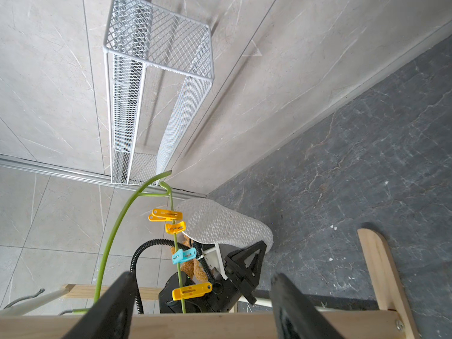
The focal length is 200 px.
Operator: Still short of the blue-grey insole after the jaws advance 500 millimeters straight ahead?
Robot: no
Operator: Could you tell me how far to the left or right the blue-grey insole is from the fingers?
Robot: 21 millimeters right
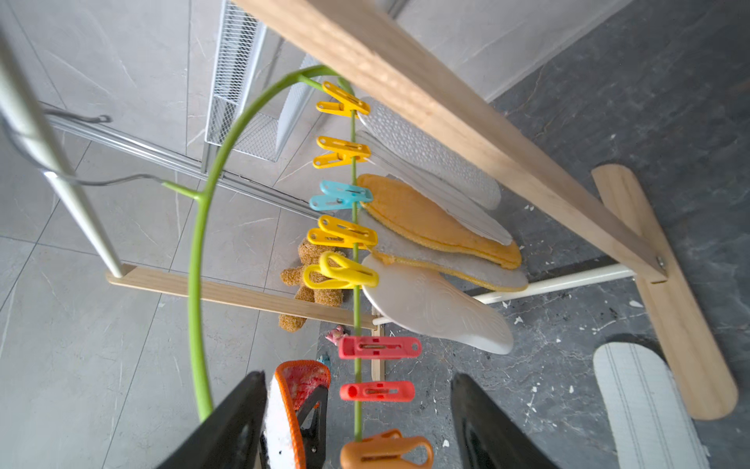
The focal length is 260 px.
Operator: Still short of the red clip at (377, 392) after the jaws advance 30 millimeters straight ahead?
Robot: yes
Operator: Could you tell me how far to the left or right the white insole at (438, 313) is from the fingers?
Robot: 68 millimeters right
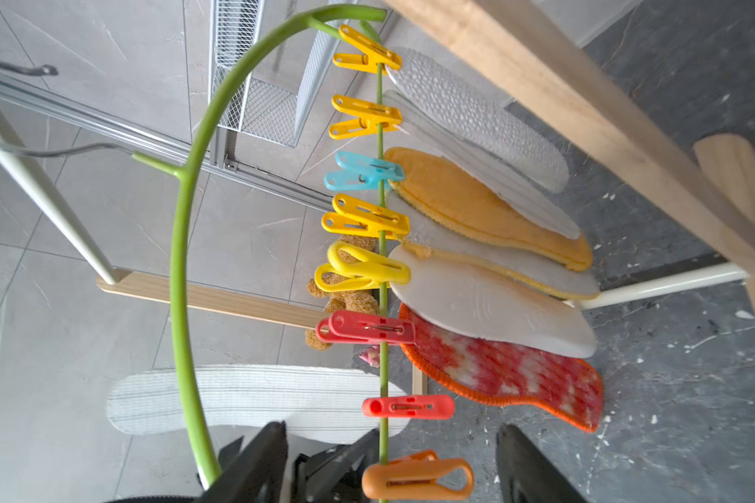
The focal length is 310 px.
Operator: Still short of the empty orange clip at (418, 477) after the jaws advance 40 millimeters straight ahead?
Robot: no
Operator: Could you tell me how far to the left or right the empty orange clip at (418, 477) is from the fingers?
Robot: 11 millimeters right
